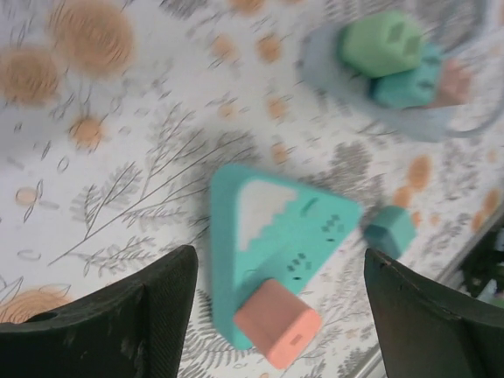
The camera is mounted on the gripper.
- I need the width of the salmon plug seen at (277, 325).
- Close to 0.049 m.
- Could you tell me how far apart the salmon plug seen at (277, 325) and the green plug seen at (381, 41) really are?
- roughly 0.192 m
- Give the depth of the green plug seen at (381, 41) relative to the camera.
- Approximately 0.218 m.
